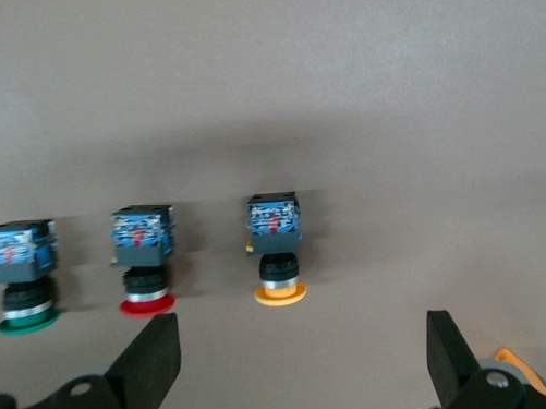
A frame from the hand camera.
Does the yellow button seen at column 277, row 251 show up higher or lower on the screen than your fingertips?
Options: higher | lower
higher
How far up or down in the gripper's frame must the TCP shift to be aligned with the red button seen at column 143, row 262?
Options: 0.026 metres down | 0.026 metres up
0.026 metres down
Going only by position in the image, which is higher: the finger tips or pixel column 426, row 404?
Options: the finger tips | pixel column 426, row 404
the finger tips
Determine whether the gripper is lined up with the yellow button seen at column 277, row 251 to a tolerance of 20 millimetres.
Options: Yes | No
No
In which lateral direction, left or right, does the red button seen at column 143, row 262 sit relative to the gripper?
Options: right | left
left
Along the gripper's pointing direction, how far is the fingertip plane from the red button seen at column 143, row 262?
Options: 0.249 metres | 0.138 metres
0.138 metres
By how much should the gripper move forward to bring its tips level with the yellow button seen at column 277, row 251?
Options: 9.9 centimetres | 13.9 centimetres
13.9 centimetres
